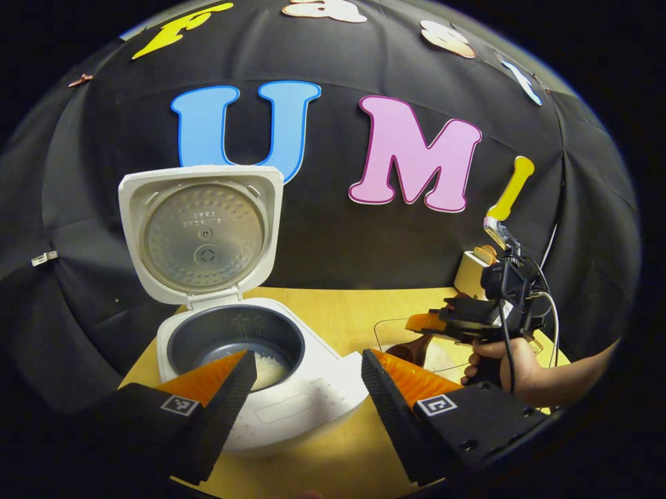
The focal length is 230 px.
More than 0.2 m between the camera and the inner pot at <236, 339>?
Yes
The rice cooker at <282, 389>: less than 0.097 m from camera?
No
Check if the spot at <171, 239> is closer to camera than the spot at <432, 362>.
Yes
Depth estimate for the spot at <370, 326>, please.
0.554 m
